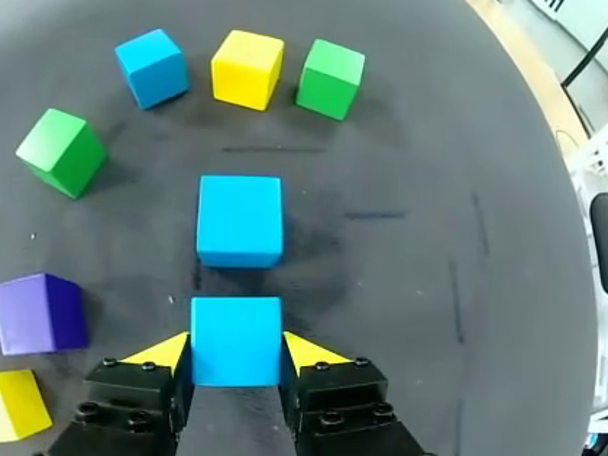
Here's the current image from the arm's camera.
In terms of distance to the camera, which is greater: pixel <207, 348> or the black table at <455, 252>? My answer is the black table at <455, 252>.
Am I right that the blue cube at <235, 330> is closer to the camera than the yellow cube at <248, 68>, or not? Yep
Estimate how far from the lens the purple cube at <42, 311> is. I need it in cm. Estimated at 7.7 centimetres.
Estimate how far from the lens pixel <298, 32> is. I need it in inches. Somewhere near 7.4 inches.
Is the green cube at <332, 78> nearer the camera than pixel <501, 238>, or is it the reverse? The green cube at <332, 78> is in front.
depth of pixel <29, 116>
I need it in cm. About 12.7 centimetres.
